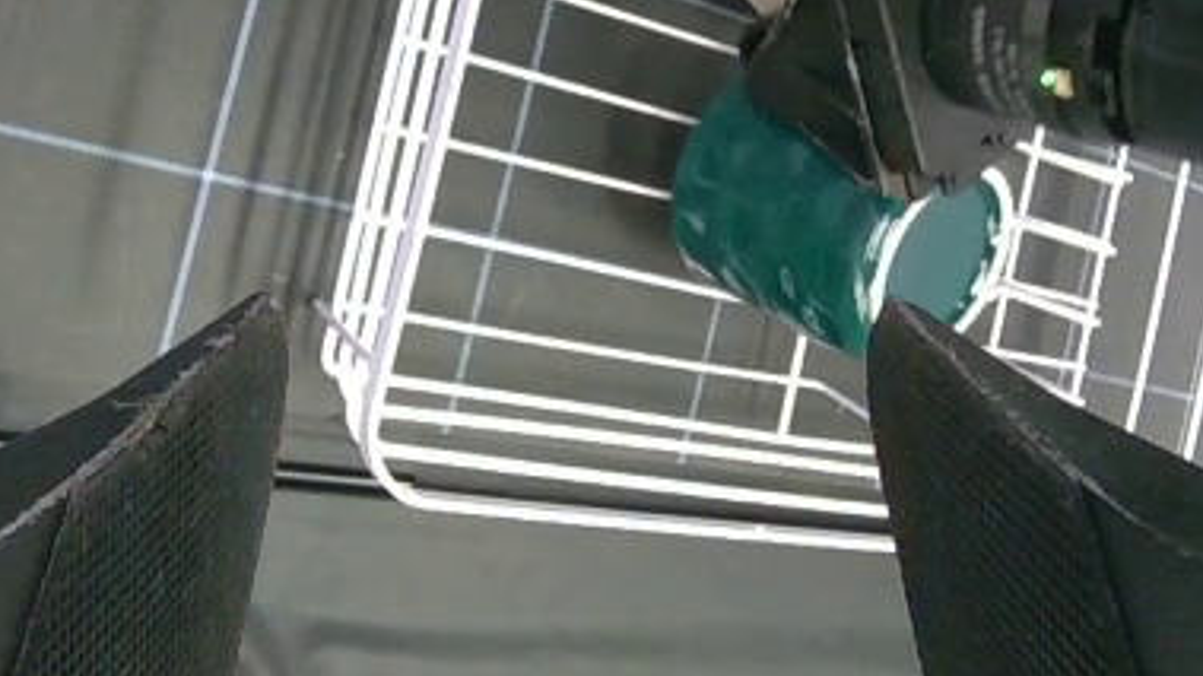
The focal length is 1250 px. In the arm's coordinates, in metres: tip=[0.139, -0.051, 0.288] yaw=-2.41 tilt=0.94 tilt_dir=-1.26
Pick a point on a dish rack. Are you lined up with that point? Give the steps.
Dish rack: at (525, 363)
Where the gripper would land if it went straight down: (152, 197)
Offset right in the picture ≈ 0.130 m
Offset up in the picture ≈ -0.066 m
Picture right, in the arm's axes = (cos(yaw), sin(yaw)) = (cos(-2.41), sin(-2.41)) = (-0.744, -0.668)
Picture up, in the arm's axes = (-sin(yaw), cos(yaw)) = (0.668, -0.744)
Move = offset right × picture right + offset up × picture up = 0.130 × (-0.744, -0.668) + (-0.066) × (0.668, -0.744) = (-0.141, -0.038) m
New position = tip + move = (0.139, -0.051) + (-0.141, -0.038) = (-0.002, -0.089) m
Distance to move = √((-0.141)² + (-0.038)²) = 0.146 m
Lined up (within 0.02 m)? 0.146 ≥ 0.02, so no
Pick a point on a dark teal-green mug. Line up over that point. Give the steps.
Dark teal-green mug: at (772, 220)
Where the gripper would land if it went straight down: (152, 197)
Offset right in the picture ≈ 0.174 m
Offset up in the picture ≈ -0.008 m
Picture right, in the arm's axes = (cos(yaw), sin(yaw)) = (cos(-2.41), sin(-2.41)) = (-0.744, -0.668)
Picture up, in the arm's axes = (-sin(yaw), cos(yaw)) = (0.668, -0.744)
Move = offset right × picture right + offset up × picture up = 0.174 × (-0.744, -0.668) + (-0.008) × (0.668, -0.744) = (-0.135, -0.110) m
New position = tip + move = (0.139, -0.051) + (-0.135, -0.110) = (0.004, -0.161) m
Distance to move = √((-0.135)² + (-0.110)²) = 0.174 m
Already lined up (within 0.02 m)? 0.174 ≥ 0.02, so no
